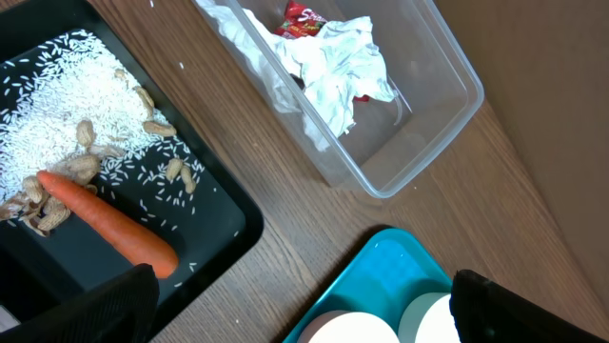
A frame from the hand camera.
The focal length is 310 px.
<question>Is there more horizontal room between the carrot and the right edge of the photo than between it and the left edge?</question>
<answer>Yes.</answer>
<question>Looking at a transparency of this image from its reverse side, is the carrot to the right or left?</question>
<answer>Right.</answer>
